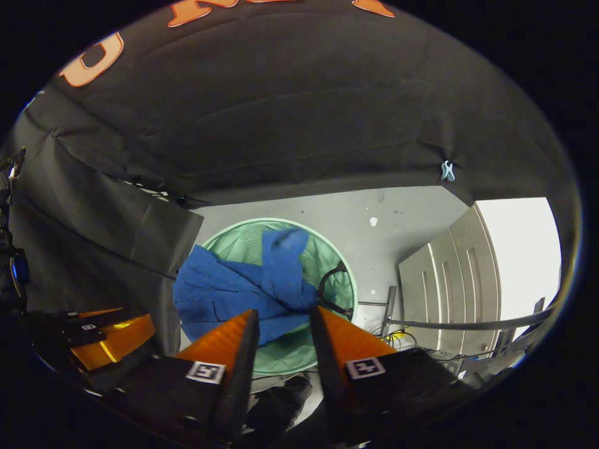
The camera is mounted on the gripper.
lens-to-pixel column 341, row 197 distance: 101 cm
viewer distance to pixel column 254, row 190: 97 cm
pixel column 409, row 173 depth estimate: 91 cm
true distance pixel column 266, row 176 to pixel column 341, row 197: 40 cm
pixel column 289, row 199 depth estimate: 106 cm
